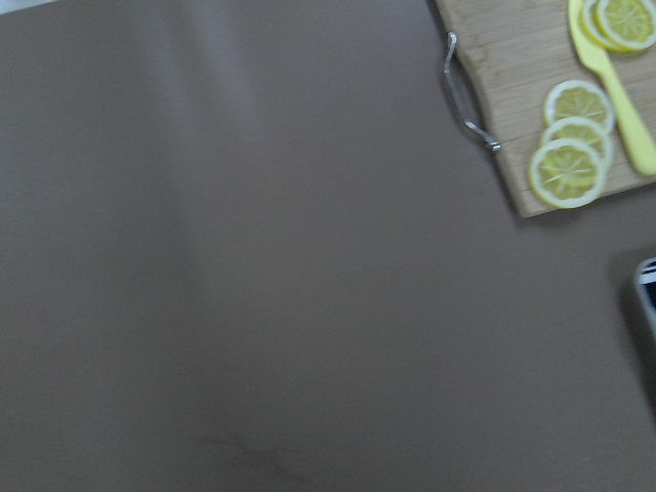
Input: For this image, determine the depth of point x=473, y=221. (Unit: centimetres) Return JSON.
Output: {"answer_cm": 40.7}
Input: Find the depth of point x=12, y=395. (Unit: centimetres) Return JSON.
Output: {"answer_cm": 39.7}
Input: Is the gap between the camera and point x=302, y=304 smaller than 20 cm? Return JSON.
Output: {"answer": false}
